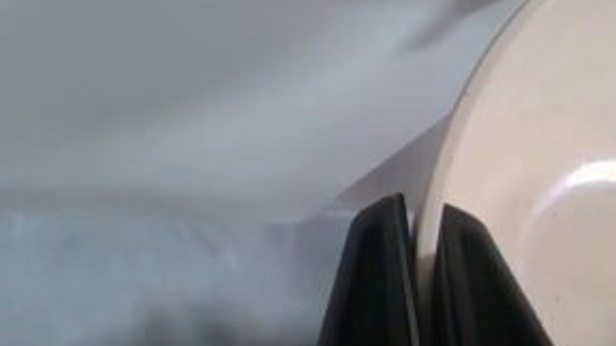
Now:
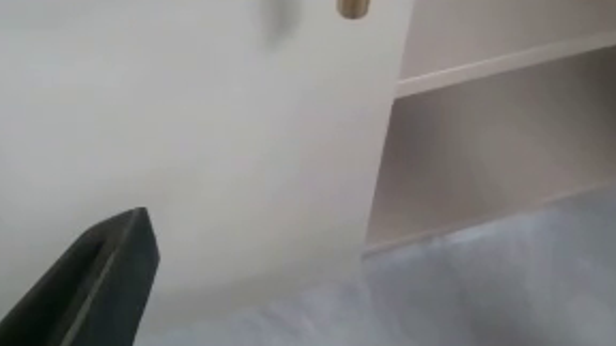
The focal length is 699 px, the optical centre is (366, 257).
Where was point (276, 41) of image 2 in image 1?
[411, 54]
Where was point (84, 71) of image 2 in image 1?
[261, 27]
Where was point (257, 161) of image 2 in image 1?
[314, 123]
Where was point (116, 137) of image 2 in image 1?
[232, 75]
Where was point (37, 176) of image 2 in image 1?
[145, 80]
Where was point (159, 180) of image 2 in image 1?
[230, 113]
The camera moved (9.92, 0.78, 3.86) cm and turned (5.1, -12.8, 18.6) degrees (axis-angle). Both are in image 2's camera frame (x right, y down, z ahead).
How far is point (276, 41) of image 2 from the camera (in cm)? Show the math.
Same point in image 1: (411, 54)
Lens distortion: small
With the camera's turn undone = (411, 54) rotated by (-5.1, 12.8, -18.6) degrees = (508, 85)
Shift in x = 508 - 276 = 232 px
Pixels from centre = 508 - 366 = 142 px
Depth = (focal length × move right - pixels from centre × move ahead) / shift = (699 × 9.92 - 142 × 3.86) / 232 = (6934.08 - 548.12) / 232 = 6385.96 / 232 = 27.5 cm
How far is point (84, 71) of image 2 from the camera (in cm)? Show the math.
Same point in image 1: (261, 27)
Lens distortion: small
With the camera's turn undone = (261, 27) rotated by (-5.1, 12.8, -18.6) degrees = (361, 116)
Shift in x = 361 - 84 = 277 px
Pixels from centre = 361 - 366 = -5 px
Depth = (focal length × move right - pixels from centre × move ahead) / shift = (699 × 9.92 - (-5) × 3.86) / 277 = (6934.08 - (-19.3)) / 277 = 6953.38 / 277 = 25.1 cm
